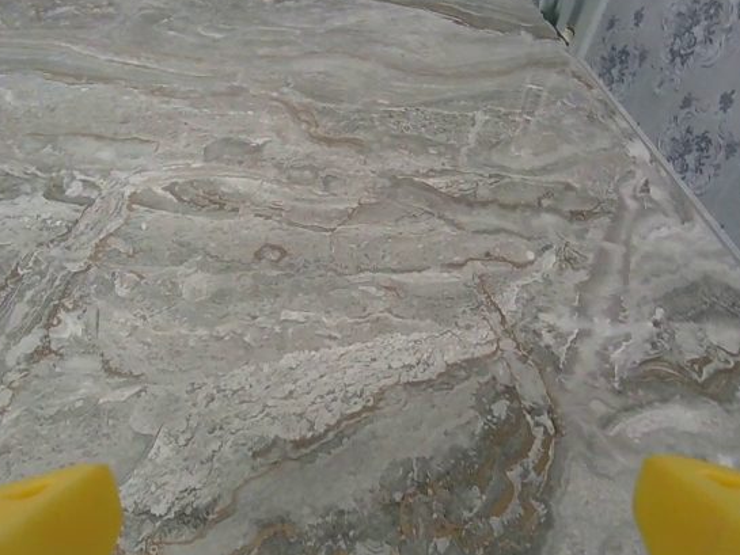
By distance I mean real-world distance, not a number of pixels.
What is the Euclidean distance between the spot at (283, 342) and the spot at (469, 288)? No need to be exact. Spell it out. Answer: Nine centimetres
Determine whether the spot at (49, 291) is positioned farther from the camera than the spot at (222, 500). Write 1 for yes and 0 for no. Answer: 1
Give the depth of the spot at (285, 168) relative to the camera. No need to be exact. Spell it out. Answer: Twenty-eight centimetres
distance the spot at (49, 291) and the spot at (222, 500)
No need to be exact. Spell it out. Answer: Twelve centimetres
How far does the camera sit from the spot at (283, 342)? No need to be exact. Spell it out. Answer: Twenty-one centimetres
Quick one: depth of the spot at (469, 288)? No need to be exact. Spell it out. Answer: Twenty-four centimetres
